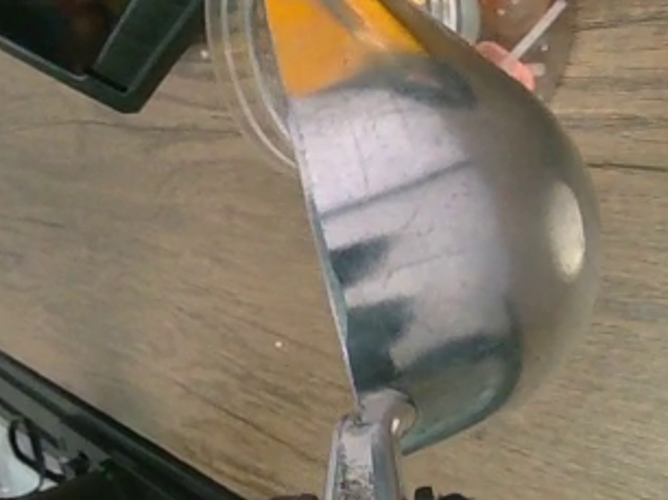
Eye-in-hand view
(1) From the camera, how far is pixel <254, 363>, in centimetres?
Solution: 39.2 cm.
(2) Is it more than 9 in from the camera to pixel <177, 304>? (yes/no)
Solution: Yes.
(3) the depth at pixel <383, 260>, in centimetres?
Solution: 10.0 cm.
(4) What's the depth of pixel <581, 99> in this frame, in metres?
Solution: 0.229 m.
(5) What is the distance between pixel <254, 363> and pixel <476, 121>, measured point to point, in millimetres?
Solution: 300 mm.
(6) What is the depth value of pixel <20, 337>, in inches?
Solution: 25.5 in.
